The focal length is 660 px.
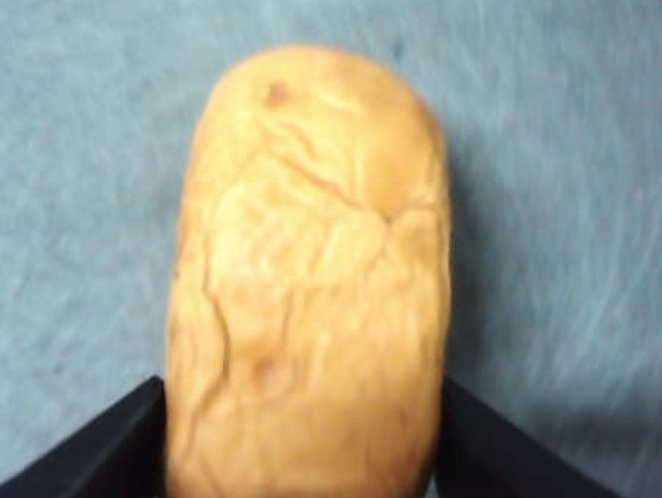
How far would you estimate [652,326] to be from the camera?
5.89 inches

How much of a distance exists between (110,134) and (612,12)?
4.91 inches

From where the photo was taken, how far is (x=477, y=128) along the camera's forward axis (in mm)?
158

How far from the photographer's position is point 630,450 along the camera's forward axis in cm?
14.5

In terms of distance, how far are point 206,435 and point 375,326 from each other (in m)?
0.028

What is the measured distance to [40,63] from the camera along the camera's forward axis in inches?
6.20

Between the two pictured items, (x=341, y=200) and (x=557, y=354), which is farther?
(x=557, y=354)

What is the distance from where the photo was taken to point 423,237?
4.02 inches

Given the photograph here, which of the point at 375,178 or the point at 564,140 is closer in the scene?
the point at 375,178

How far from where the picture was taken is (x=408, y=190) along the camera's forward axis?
10.3 centimetres

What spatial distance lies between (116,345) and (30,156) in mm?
50

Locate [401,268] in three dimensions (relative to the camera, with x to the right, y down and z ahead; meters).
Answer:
(0.010, 0.003, 0.100)

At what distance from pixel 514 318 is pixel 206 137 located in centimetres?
8.1

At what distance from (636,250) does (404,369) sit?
8.2 cm

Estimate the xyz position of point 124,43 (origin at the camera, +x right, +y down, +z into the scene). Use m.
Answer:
(-0.051, -0.050, 0.159)

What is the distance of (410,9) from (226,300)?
0.333 feet

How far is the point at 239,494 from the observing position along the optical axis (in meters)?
0.092

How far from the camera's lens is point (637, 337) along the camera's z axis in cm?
14.9

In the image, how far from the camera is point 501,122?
0.519ft

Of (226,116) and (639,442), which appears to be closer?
(226,116)

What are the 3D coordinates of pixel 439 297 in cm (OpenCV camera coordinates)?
(1.7, 0.7, 10.2)
